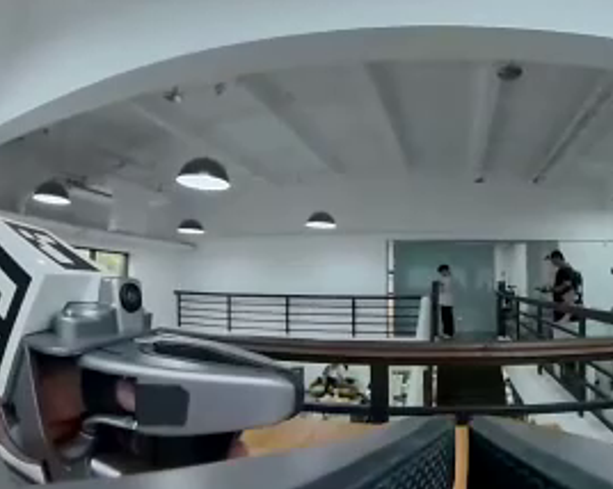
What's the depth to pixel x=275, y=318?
768.3 centimetres

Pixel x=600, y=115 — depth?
305.0 centimetres

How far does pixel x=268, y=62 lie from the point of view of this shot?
155.4 centimetres

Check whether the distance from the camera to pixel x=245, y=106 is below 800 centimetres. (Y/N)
Y

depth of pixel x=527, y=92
325.4 centimetres

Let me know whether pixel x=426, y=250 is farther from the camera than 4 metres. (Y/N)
Y

